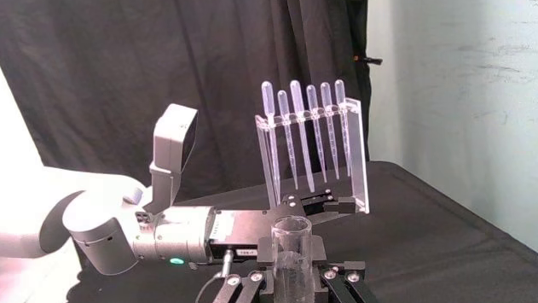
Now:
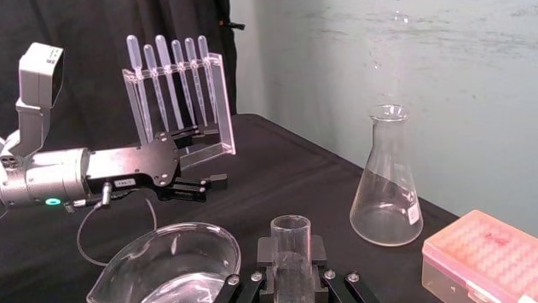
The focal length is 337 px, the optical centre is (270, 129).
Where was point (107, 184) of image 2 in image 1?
[228, 252]
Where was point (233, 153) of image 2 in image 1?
[366, 211]
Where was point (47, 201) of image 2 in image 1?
[171, 260]
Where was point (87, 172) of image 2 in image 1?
[210, 235]
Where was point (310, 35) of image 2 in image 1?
[464, 71]
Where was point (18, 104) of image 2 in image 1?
[151, 167]
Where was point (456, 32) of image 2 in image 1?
out of view
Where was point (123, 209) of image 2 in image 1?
[244, 263]
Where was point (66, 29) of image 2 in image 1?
[212, 68]
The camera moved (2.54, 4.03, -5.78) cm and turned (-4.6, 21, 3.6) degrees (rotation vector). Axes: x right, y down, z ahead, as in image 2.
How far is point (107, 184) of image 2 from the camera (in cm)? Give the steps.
Same point in image 1: (228, 252)
Lens distortion: small
Without the rotation = (228, 252) rotated by (4.6, -21, -3.6) degrees = (102, 241)
Disparity in y = 241 - 184 = 57 px
Pixels from centre = 241 - 129 = 112 px
Depth = (focal length * move down - pixels from centre * move ahead) / disparity = (337 * 4.03 - 112 * (-5.78)) / 57 = (1358.11 - (-647.36)) / 57 = 2005.47 / 57 = 35.2 cm
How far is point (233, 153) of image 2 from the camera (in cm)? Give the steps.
Same point in image 1: (366, 211)
Lens distortion: small
Without the rotation = (366, 211) rotated by (4.6, -21, -3.6) degrees = (243, 178)
Disparity in y = 178 - 153 = 25 px
Pixels from centre = 178 - 129 = 49 px
Depth = (focal length * move down - pixels from centre * move ahead) / disparity = (337 * 4.03 - 49 * (-5.78)) / 25 = (1358.11 - (-283.22)) / 25 = 1641.33 / 25 = 65.7 cm
